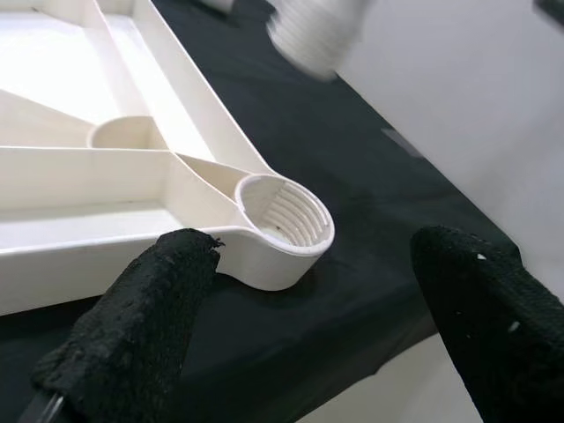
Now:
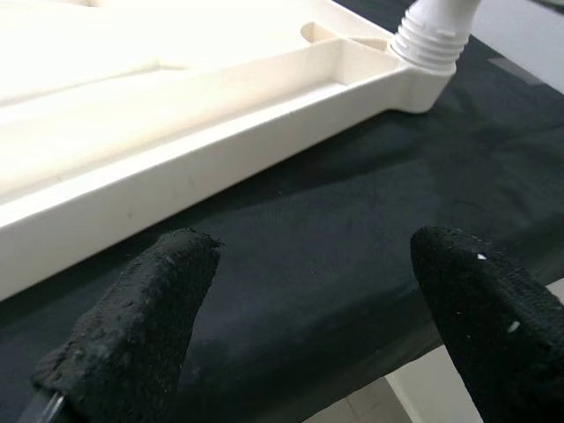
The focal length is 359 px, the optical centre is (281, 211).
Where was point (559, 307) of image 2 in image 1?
on the gripper
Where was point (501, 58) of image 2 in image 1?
[391, 129]
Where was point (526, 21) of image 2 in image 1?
[412, 101]
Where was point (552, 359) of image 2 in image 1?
on the gripper
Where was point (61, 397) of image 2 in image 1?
on the gripper
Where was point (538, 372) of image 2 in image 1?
on the gripper
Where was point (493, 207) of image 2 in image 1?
[364, 269]
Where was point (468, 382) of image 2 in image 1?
on the gripper
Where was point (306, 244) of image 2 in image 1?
hidden
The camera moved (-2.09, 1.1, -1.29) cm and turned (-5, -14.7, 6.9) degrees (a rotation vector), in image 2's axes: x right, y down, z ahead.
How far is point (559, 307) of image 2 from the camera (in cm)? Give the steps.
In image 1: it moves with the camera, so can't triangulate
Depth ≈ 6.2 cm
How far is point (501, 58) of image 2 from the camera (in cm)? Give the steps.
In image 1: (391, 129)
Lens distortion: small
Without the rotation = (391, 129) rotated by (5, 14.7, -6.9) degrees = (493, 62)
Shift in x = 493 - 501 = -8 px, too small to triangulate
Depth ≈ 42.5 cm
